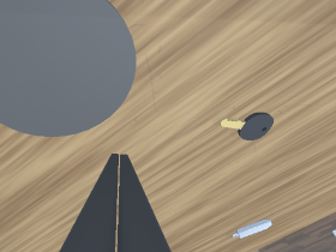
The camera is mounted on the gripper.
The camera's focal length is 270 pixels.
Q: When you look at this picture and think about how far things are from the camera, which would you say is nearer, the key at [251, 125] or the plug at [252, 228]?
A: Comparing the key at [251, 125] with the plug at [252, 228], the nearer to the camera is the key.
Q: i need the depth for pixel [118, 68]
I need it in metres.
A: Pixel [118, 68] appears at a camera distance of 0.154 m.
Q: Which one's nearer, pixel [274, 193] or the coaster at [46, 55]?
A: Looking at pixel [274, 193] and the coaster at [46, 55], the camera sits closer to the coaster at [46, 55].
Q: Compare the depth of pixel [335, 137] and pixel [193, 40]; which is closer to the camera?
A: Of pixel [335, 137] and pixel [193, 40], nearest the camera position is pixel [193, 40].
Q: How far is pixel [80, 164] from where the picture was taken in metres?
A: Looking through the camera, pixel [80, 164] is about 0.198 m away.
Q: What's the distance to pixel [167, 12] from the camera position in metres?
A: Looking through the camera, pixel [167, 12] is about 0.148 m away.
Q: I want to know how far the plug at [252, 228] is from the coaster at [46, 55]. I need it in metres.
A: The segment joining the plug at [252, 228] and the coaster at [46, 55] has a length of 0.307 m.
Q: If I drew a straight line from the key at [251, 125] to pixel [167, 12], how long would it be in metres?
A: From the key at [251, 125] to pixel [167, 12] it is 0.117 m.
